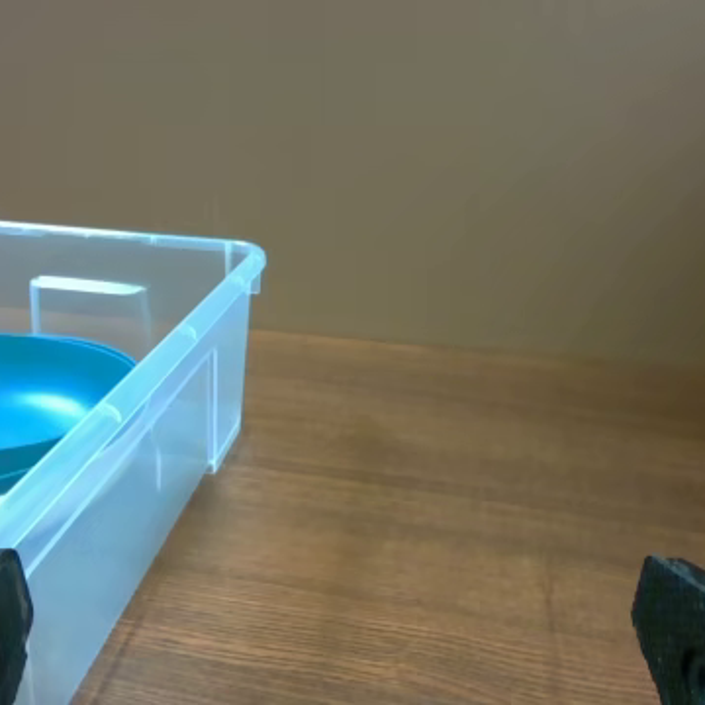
Which side would I find the container at column 140, row 292 on relative to my fingers, left or right?

Left, no doubt.

If the end effector travels 15 cm straight along where it's pointed, does it stop short of the container at column 140, row 292? Answer yes or no.

Yes.

